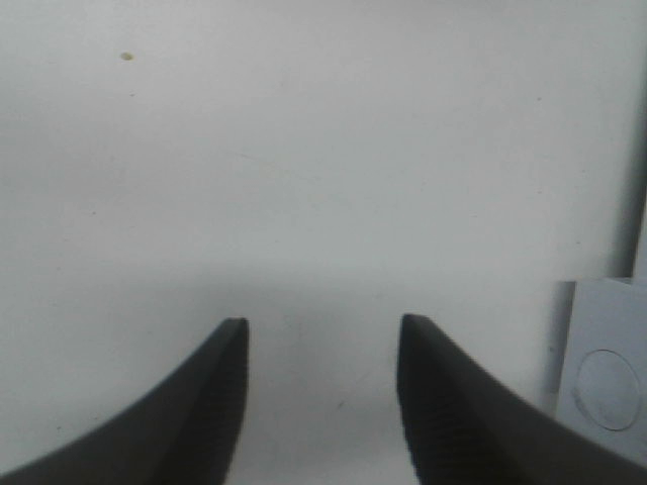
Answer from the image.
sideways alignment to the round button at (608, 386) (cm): 13.2 right
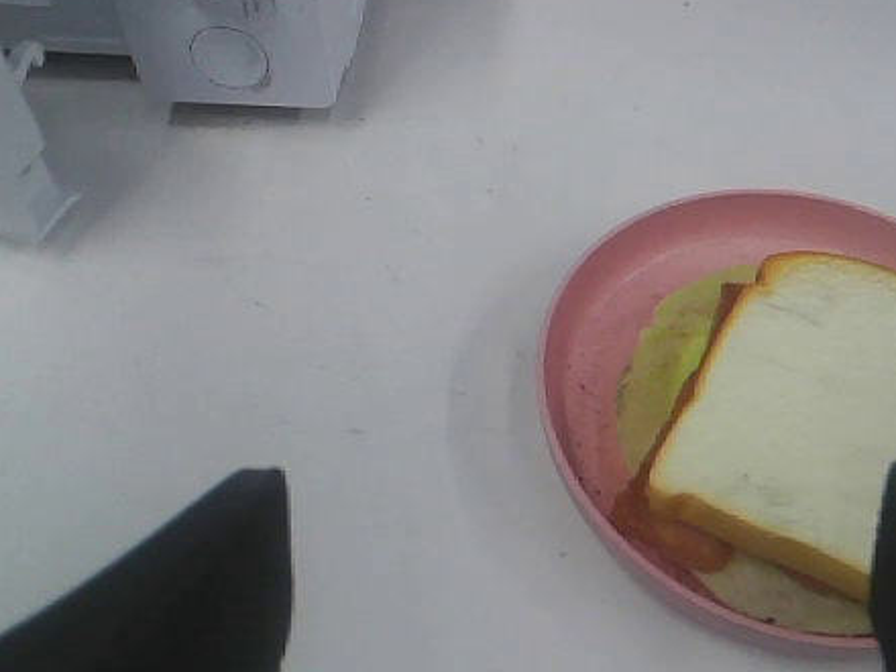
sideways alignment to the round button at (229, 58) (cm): 16.0 left
